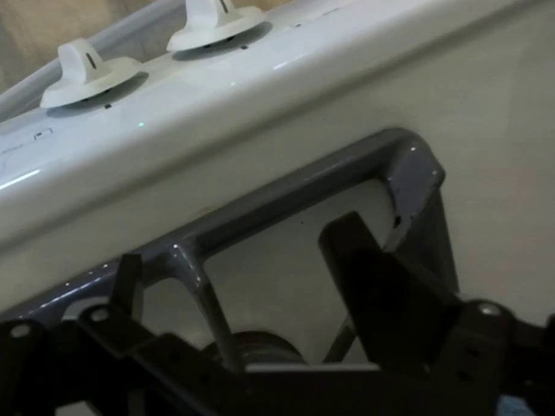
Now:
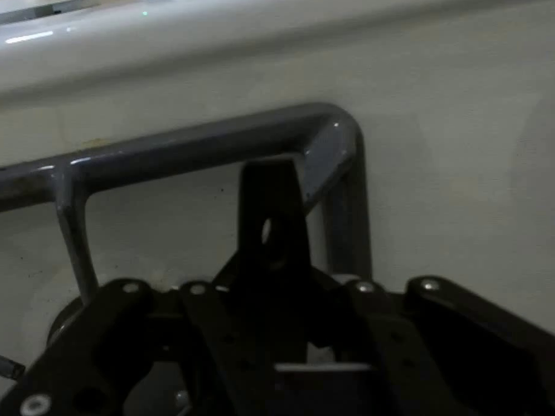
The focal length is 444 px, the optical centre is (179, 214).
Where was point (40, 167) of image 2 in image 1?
[162, 247]
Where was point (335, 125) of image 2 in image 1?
[412, 149]
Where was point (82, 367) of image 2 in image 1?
on the gripper
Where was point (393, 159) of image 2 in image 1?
[455, 164]
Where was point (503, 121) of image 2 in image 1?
[537, 111]
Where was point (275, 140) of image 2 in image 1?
[360, 172]
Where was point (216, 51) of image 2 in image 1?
[299, 104]
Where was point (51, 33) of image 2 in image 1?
[149, 120]
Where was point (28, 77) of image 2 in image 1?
[134, 167]
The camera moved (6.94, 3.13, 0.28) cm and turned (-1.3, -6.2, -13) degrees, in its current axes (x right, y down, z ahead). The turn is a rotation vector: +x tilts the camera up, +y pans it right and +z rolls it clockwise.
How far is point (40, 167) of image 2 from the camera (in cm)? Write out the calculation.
In image 1: (162, 247)
Lens distortion: small
With the camera's turn undone = (162, 247) rotated by (1.3, 6.2, 13) degrees = (204, 238)
Shift in x = 204 - 40 = 164 px
Pixels from centre = 204 - 179 = 25 px
Depth = (focal length * move right - pixels from centre * move ahead) / shift = (444 * 6.94 - 25 * 0.28) / 164 = (3081.36 - 7) / 164 = 3074.36 / 164 = 18.7 cm
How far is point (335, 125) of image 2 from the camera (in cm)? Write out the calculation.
In image 1: (412, 149)
Lens distortion: small
With the camera's turn undone = (412, 149) rotated by (1.3, 6.2, 13) degrees = (488, 198)
Shift in x = 488 - 335 = 153 px
Pixels from centre = 488 - 179 = 309 px
Depth = (focal length * move right - pixels from centre * move ahead) / shift = (444 * 6.94 - 309 * 0.28) / 153 = (3081.36 - 86.52) / 153 = 2994.84 / 153 = 19.6 cm
